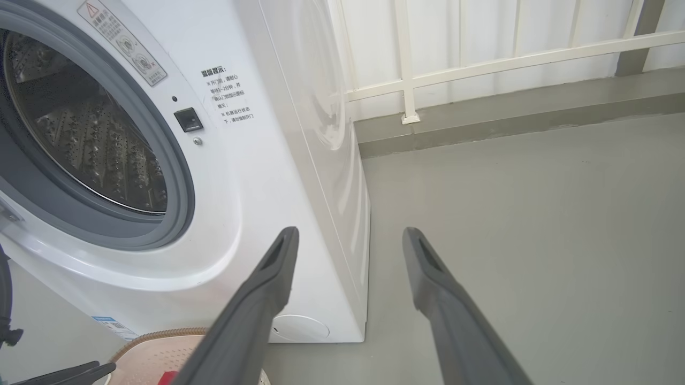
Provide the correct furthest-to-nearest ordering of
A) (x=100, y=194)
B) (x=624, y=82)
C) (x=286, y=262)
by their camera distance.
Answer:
(x=624, y=82), (x=100, y=194), (x=286, y=262)

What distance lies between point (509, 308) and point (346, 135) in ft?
1.369

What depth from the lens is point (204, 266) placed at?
37.1cm

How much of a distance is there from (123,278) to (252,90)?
0.409 meters

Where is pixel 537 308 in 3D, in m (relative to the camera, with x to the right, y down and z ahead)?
(0.326, 0.196, 0.424)

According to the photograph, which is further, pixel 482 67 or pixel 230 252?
pixel 482 67

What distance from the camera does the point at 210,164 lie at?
0.884 ft

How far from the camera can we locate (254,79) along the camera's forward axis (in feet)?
0.655

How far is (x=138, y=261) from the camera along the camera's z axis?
0.391m

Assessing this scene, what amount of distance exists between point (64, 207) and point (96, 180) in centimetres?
8.9

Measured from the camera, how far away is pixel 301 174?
0.254 metres

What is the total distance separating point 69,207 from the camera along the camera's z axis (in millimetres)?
371

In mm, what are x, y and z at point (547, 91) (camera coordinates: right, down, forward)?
(741, -359, 918)

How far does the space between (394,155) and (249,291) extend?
933 mm

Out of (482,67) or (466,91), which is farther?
(466,91)

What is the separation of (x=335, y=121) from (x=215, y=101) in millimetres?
243

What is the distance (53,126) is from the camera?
1.287 ft

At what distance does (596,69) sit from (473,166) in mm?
619

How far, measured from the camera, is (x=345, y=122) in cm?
51.2

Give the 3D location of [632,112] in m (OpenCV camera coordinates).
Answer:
(0.911, -0.247, 0.767)

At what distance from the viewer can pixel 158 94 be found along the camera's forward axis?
23.2cm

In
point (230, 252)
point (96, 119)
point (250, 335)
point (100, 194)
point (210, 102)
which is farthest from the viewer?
point (96, 119)

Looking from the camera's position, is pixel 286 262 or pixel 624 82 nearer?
pixel 286 262
